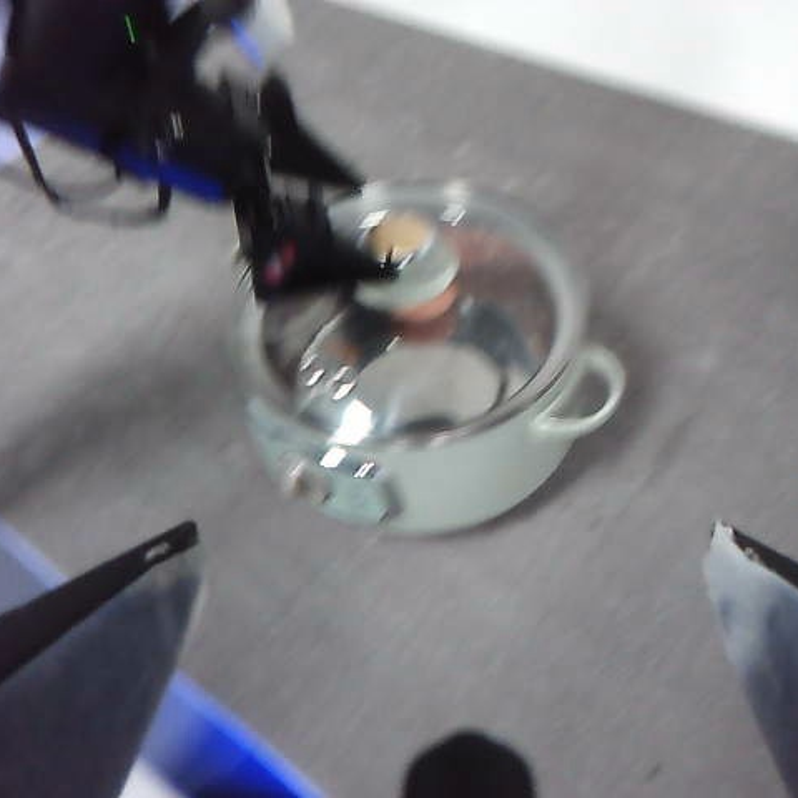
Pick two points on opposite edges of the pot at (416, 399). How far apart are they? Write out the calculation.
True size ≈ 24.7 cm
Opposite edges: (288, 493), (544, 237)
Size in the image = √((544 − 288)² + (493 − 237)²) = 362 px
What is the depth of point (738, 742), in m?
0.455
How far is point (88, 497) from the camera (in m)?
0.576
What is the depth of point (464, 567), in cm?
52.9
